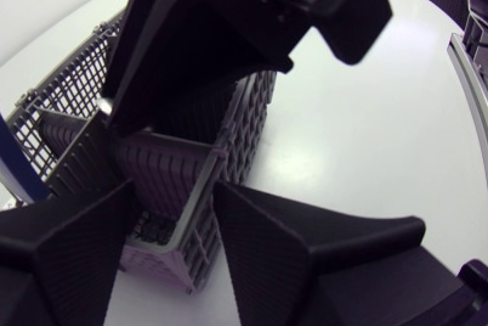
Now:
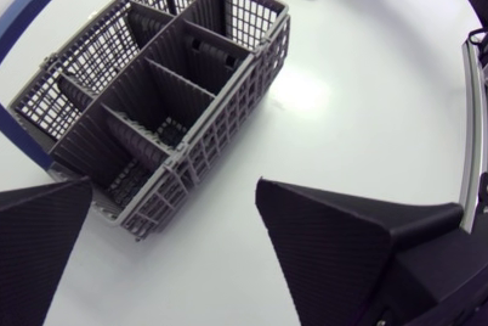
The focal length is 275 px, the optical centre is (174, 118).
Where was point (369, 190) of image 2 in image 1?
[389, 212]
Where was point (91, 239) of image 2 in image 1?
hidden
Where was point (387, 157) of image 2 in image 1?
[400, 172]
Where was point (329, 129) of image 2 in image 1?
[328, 156]
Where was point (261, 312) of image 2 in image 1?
out of view
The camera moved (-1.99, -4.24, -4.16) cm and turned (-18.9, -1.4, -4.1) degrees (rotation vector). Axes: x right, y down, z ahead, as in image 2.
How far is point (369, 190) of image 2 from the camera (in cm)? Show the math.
Match in image 1: (389, 212)
Lens distortion: too large to triangulate
Estimated depth ≈ 23.2 cm
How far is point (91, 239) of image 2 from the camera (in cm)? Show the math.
Match in image 1: hidden, so can't triangulate
Estimated depth ≈ 26.3 cm
